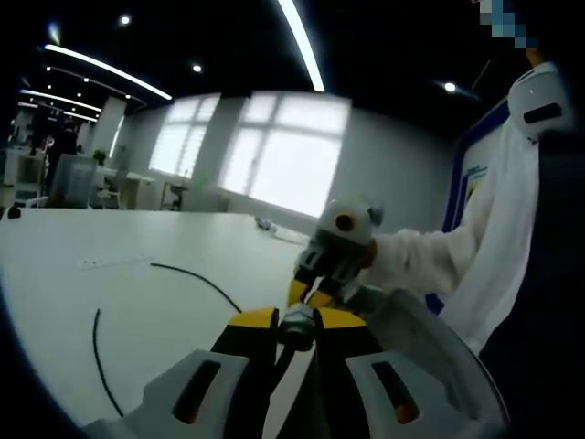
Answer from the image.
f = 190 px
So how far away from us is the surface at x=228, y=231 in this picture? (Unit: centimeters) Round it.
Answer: 118 cm
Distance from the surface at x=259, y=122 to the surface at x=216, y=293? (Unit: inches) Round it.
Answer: 107 in
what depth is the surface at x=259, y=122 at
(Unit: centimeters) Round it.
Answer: 261 cm
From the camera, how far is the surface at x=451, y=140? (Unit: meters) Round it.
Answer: 1.88 m
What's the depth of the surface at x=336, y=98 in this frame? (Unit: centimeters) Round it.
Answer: 232 cm
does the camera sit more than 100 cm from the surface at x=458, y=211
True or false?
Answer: true
